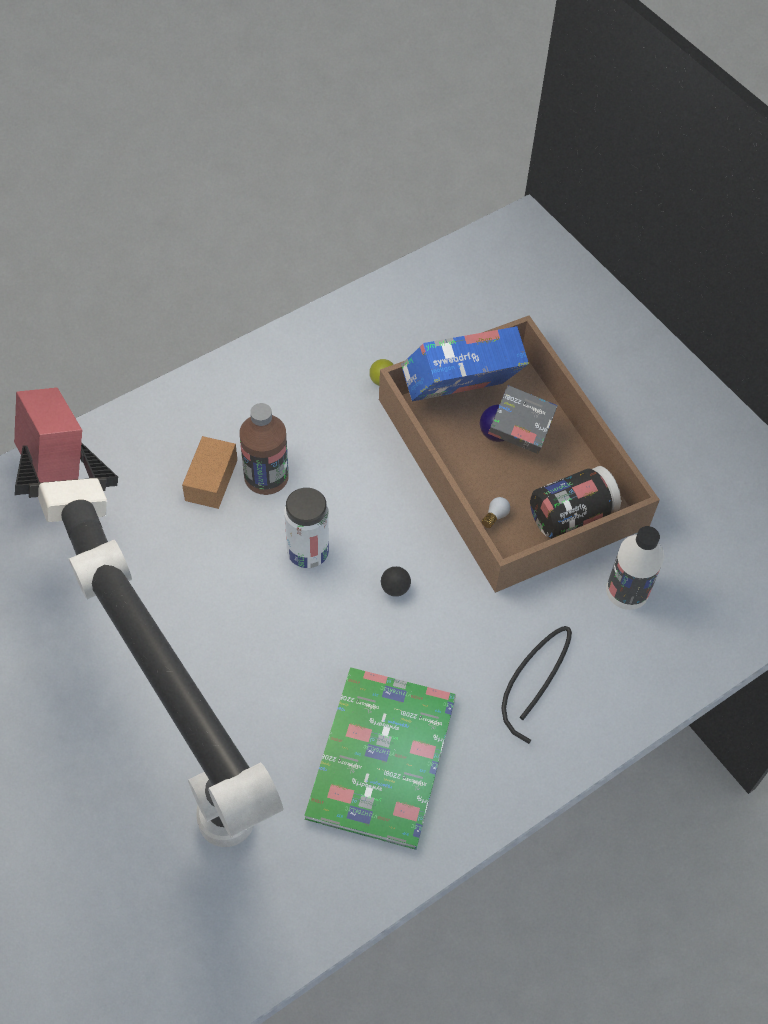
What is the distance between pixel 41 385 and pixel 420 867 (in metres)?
1.935

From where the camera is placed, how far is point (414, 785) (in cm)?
168.6

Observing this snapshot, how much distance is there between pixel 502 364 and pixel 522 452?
14.4 centimetres

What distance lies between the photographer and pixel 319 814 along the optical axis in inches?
65.42

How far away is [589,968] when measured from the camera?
2.484 meters

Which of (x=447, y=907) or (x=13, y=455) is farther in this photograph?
(x=447, y=907)

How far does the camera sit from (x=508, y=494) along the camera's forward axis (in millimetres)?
1948

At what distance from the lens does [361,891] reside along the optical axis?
64.03 inches

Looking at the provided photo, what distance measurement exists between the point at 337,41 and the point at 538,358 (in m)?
2.237

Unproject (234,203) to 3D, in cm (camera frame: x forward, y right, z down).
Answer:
(354.1, -40.6, -83.7)

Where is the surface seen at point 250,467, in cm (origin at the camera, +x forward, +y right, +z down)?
(188.7, -19.3, -6.4)

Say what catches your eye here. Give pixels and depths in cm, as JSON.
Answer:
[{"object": "box", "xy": [48, 434], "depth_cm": 174.8}, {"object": "bulb", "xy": [496, 511], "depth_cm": 190.0}]

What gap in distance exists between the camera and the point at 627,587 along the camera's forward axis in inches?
71.01

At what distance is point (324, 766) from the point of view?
169.6 centimetres

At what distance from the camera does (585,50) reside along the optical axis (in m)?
1.970

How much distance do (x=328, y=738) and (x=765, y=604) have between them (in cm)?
65.6

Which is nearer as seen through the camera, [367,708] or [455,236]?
[367,708]

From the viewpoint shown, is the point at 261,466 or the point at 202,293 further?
the point at 202,293
